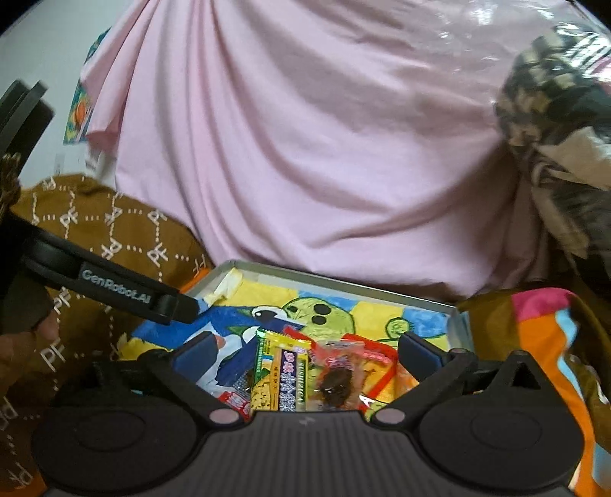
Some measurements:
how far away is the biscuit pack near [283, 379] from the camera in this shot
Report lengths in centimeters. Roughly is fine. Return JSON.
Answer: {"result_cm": 24}
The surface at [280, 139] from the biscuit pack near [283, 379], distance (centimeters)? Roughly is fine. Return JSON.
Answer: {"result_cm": 36}
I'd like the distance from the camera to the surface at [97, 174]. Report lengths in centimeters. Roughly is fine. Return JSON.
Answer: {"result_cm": 51}
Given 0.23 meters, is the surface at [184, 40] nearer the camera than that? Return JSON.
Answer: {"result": false}
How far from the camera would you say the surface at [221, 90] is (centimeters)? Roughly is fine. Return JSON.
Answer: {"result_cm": 43}
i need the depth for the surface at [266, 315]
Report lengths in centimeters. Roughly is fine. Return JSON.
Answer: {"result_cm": 37}
